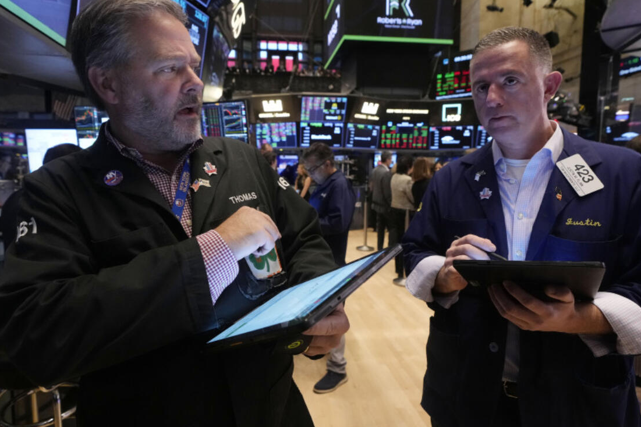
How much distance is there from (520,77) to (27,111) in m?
3.73

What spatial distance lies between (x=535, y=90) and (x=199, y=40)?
3.34m

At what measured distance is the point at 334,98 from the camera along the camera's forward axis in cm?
782

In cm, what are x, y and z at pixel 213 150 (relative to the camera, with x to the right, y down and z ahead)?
(-30, -18, 109)

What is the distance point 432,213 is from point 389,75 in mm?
8719

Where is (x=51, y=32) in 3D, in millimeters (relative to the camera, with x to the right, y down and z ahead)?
(-1422, -960, 2059)

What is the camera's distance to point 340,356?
3.01 metres

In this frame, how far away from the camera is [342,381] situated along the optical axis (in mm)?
3007

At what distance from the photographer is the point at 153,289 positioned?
2.36 ft

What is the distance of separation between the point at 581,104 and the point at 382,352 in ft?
29.9

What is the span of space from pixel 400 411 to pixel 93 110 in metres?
3.39

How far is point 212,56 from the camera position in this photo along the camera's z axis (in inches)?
165

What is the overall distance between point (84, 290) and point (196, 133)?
18.7 inches

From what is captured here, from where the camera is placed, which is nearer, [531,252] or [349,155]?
[531,252]

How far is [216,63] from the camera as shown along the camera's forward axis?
14.8ft

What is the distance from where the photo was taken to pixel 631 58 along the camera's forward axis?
8.34 m

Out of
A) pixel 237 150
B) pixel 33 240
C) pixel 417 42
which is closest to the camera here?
pixel 33 240

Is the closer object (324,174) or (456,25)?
(324,174)

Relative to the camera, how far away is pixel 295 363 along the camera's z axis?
328 centimetres

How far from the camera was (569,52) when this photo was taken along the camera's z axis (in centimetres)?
1096

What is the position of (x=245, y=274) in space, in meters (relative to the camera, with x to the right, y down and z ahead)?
(-0.18, 0.15, 0.94)

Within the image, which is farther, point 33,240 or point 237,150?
point 237,150

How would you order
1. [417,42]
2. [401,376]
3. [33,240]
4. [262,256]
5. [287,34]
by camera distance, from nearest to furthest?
[33,240], [262,256], [401,376], [417,42], [287,34]
